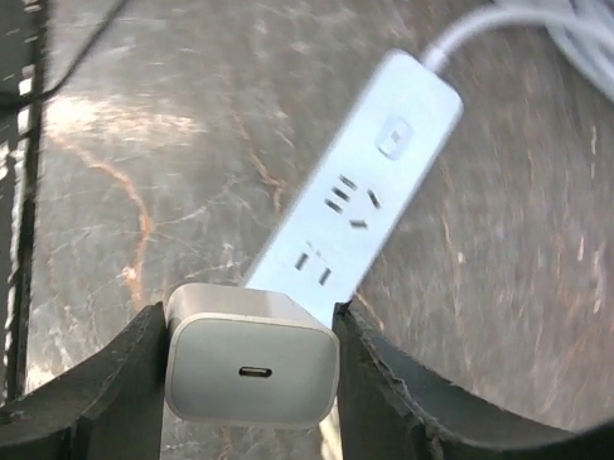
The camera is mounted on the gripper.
Prompt: If a depth map placed the white charger plug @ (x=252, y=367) at the distance where the white power strip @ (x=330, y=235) really is, would the mapped distance for the white charger plug be too low or too high?
Response: too high

Prompt: Suppose the image is rotated 180 degrees. Which of the white charger plug or the white power strip would end up nearer the bottom edge?
Response: the white power strip

